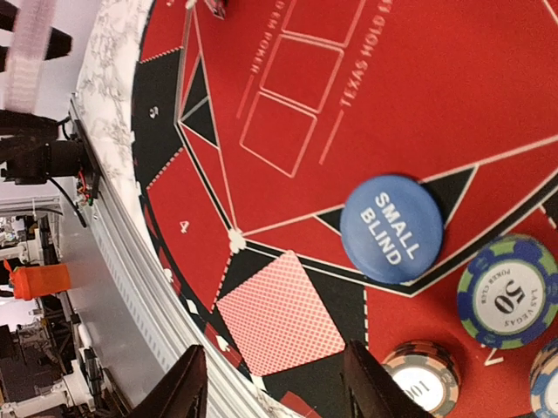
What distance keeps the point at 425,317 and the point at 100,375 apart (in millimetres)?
830

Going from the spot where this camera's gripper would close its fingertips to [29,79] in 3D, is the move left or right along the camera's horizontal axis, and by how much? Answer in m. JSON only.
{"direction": "left", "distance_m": 0.106}

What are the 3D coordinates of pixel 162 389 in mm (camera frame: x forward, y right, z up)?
(65, -28, -47)

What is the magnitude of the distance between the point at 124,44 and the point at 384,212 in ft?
1.23

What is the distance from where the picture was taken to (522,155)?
0.284ft

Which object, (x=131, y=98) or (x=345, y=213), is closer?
(x=345, y=213)

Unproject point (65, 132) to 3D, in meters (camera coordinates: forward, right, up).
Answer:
(0.527, -0.440, 0.158)

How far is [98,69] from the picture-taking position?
1.298 feet

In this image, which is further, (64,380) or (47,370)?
(47,370)

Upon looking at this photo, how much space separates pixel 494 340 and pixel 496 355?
0.090ft

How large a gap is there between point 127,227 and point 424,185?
309mm

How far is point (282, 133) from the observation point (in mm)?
163

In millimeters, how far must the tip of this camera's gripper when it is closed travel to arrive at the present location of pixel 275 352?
95

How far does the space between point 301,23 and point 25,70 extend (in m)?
0.14

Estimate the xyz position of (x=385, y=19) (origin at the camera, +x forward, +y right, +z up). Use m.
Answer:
(0.117, 0.054, 0.088)

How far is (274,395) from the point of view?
0.18 metres

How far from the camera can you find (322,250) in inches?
5.99

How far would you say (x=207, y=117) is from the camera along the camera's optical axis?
0.21m

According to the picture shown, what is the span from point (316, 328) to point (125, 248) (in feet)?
0.88

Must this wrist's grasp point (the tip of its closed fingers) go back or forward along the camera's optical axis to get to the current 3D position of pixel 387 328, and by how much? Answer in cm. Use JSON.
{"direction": "forward", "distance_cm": 3.6}

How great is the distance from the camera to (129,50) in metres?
0.31

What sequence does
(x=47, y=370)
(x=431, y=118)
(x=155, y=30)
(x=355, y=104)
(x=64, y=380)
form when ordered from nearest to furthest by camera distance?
(x=431, y=118)
(x=355, y=104)
(x=155, y=30)
(x=64, y=380)
(x=47, y=370)

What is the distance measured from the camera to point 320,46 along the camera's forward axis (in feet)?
0.46

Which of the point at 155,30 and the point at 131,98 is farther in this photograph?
the point at 131,98

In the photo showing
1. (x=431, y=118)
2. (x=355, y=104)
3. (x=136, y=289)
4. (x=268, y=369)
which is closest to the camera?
(x=431, y=118)

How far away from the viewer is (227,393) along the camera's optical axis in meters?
0.23

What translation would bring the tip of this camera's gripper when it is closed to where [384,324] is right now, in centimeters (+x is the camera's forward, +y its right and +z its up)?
(3.7, 5.3, -0.5)
